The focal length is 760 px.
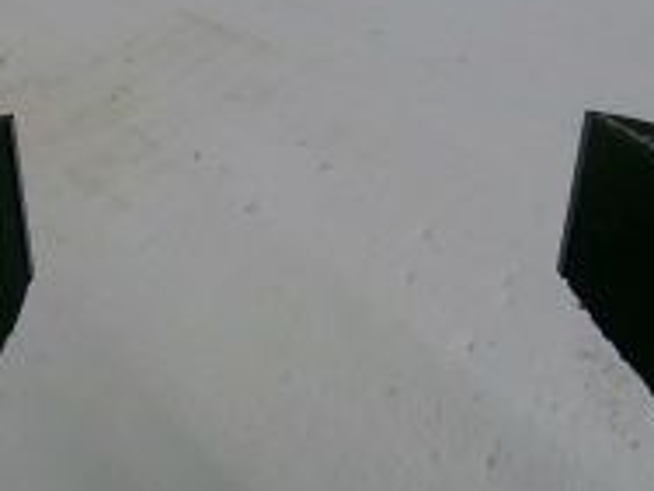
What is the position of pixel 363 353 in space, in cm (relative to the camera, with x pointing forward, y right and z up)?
(21.0, 0.9, -2.9)

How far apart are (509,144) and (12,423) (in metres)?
0.19

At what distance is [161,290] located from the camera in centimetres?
21.8

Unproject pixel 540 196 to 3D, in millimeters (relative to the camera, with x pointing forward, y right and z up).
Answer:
(258, 69, 16)

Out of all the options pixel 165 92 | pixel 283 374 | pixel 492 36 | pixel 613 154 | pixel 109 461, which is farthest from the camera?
pixel 492 36

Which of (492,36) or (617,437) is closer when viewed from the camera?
(617,437)

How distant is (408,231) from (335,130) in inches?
2.08

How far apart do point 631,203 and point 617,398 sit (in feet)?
0.40

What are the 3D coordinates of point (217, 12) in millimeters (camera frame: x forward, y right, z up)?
(323, -48, 102)

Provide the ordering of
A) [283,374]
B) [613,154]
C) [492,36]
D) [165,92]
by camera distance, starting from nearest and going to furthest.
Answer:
1. [613,154]
2. [283,374]
3. [165,92]
4. [492,36]

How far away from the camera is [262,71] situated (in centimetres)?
29.4

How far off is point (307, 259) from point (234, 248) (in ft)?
0.07

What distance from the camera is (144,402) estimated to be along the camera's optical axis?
193mm

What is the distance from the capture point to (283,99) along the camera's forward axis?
11.15 inches

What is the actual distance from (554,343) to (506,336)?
0.043ft

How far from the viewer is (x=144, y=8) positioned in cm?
32.0

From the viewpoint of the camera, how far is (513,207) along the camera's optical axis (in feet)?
0.83

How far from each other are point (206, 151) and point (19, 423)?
0.11 m

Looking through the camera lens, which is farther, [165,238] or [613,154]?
[165,238]

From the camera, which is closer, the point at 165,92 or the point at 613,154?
the point at 613,154

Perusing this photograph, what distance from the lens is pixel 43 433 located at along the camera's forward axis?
18.4 centimetres

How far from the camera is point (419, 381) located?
206 millimetres

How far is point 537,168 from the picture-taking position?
26.8 centimetres
